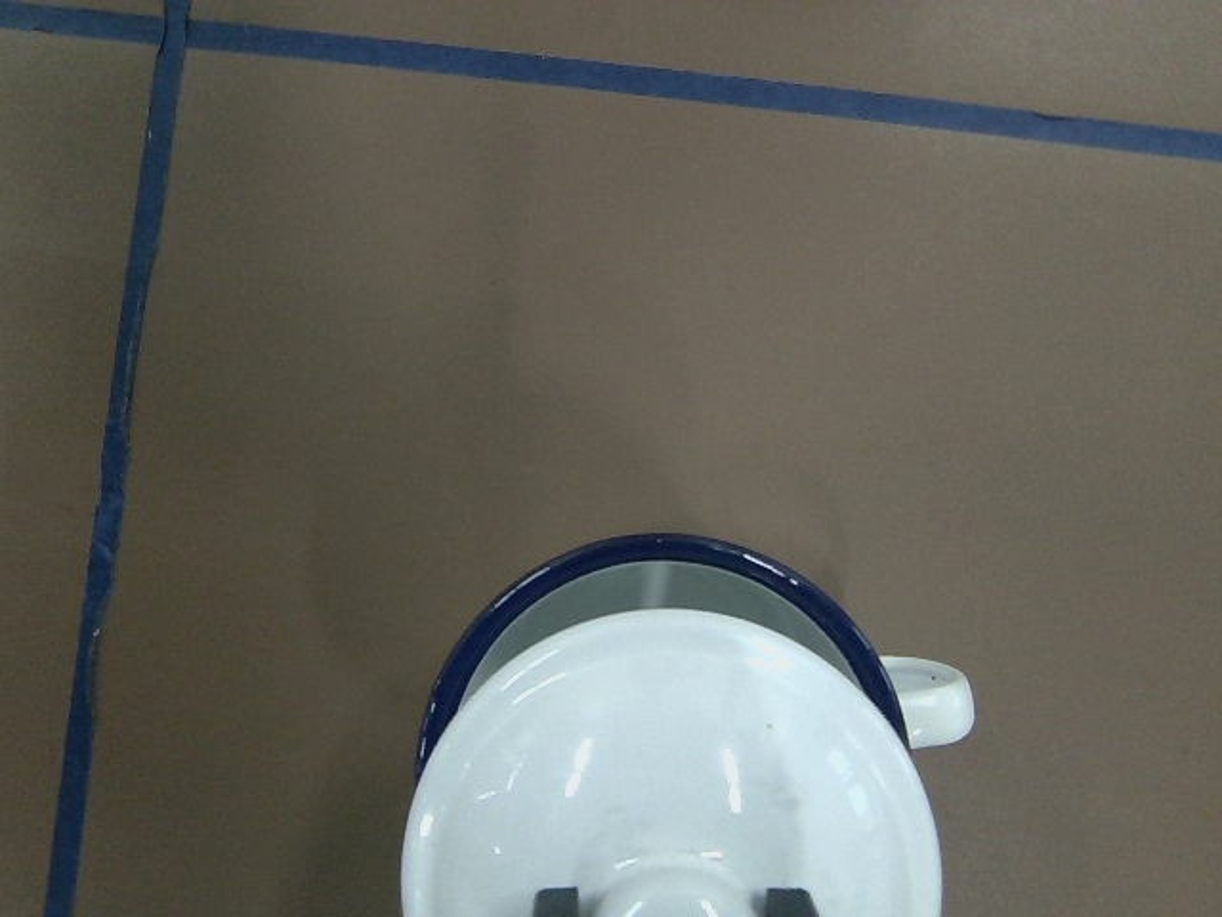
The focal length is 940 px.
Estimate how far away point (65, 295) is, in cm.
30.3
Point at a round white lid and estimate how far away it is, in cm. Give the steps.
Pixel: (676, 763)
Edges: (428, 763), (911, 763)
Size in pixels = 911 − 428 = 483 px
Actual size ≈ 8.6 cm
Depth = focal length × actual size / size in pixels = 940 × 8.6 / 483 = 16.7 cm
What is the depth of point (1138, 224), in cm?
30.1
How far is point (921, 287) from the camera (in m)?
0.301
